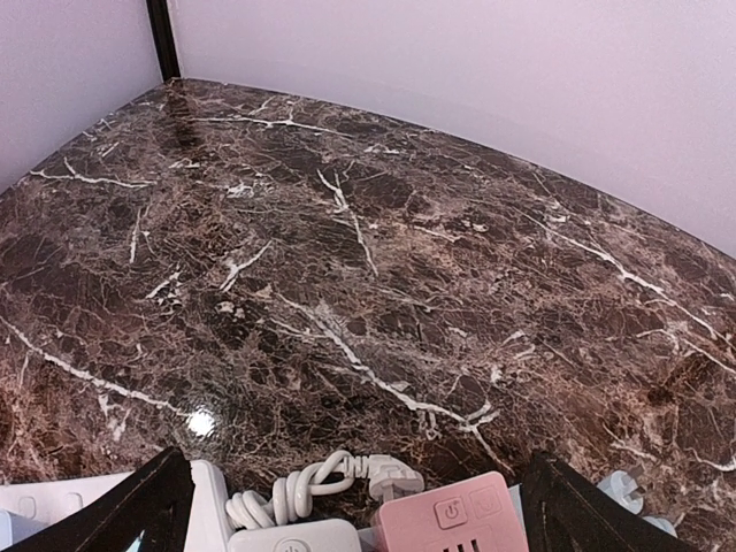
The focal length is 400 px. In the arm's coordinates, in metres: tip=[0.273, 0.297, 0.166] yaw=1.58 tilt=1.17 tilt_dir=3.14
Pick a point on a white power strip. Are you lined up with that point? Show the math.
White power strip: at (47, 503)
Going straight down, the gripper lands at: (351, 527)
Offset right in the picture ≈ -0.198 m
Offset up in the picture ≈ -0.019 m (measured in the arm's xy plane; from this camera angle, the point appears above the landing spot)
Picture right, in the arm's axes = (cos(yaw), sin(yaw)) = (cos(1.58), sin(1.58)) = (-0.009, 1.000)
Picture up, in the arm's axes = (-sin(yaw), cos(yaw)) = (-1.000, -0.009)
Move = offset right · picture right + offset up · picture up = -0.198 · (-0.009, 1.000) + (-0.019) · (-1.000, -0.009) = (0.021, -0.198) m
Goal = tip + move = (0.273, 0.297) + (0.021, -0.198) = (0.294, 0.099) m
Distance to move = √(0.021² + (-0.198)²) = 0.199 m
Lined up (within 0.02 m)? 0.199 ≥ 0.02, so no
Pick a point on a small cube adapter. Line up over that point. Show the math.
Small cube adapter: at (466, 516)
Going straight down, the gripper lands at: (351, 527)
Offset right in the picture ≈ 0.048 m
Offset up in the picture ≈ -0.005 m (measured in the arm's xy plane; from this camera angle, the point appears above the landing spot)
Picture right, in the arm's axes = (cos(yaw), sin(yaw)) = (cos(1.58), sin(1.58)) = (-0.009, 1.000)
Picture up, in the arm's axes = (-sin(yaw), cos(yaw)) = (-1.000, -0.009)
Move = offset right · picture right + offset up · picture up = 0.048 · (-0.009, 1.000) + (-0.005) · (-1.000, -0.009) = (0.005, 0.048) m
Goal = tip + move = (0.273, 0.297) + (0.005, 0.048) = (0.278, 0.345) m
Distance to move = √(0.005² + 0.048²) = 0.048 m
Lined up before moving (within 0.02 m)? 0.048 ≥ 0.02, so no
